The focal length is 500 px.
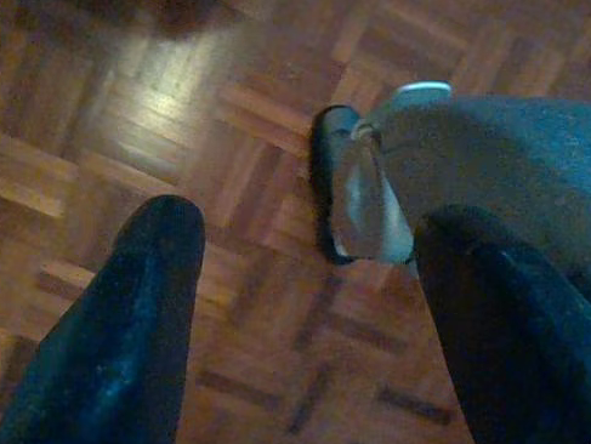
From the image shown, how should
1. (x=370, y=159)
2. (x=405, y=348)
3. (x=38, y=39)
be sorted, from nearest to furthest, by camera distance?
1. (x=370, y=159)
2. (x=38, y=39)
3. (x=405, y=348)

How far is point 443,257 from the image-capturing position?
9.0 centimetres

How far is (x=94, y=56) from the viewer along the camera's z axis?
0.57m

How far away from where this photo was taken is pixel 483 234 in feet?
0.26

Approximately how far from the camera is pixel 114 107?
58.6cm

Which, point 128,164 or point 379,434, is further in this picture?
point 379,434

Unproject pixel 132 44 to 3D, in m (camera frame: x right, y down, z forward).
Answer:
(-0.196, -0.213, 0.569)

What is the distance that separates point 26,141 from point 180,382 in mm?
607

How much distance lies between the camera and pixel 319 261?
2.158 feet

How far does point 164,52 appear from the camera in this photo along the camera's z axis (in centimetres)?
57.7

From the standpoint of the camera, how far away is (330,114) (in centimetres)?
60.0

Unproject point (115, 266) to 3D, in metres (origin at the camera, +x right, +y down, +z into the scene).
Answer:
(-0.025, 0.006, 0.069)

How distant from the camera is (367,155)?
0.32 meters

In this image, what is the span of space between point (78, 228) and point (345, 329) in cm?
37.7

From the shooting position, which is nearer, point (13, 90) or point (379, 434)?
point (13, 90)

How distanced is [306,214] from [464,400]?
0.56m

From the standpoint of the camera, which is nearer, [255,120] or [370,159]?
[370,159]

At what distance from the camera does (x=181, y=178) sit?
61.7 centimetres

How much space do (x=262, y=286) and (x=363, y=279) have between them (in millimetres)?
135

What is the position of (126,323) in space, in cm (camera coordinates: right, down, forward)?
(-2.1, 1.2, 6.0)

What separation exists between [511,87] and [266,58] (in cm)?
31.9

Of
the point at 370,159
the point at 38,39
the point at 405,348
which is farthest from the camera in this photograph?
the point at 405,348

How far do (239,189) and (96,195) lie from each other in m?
0.18
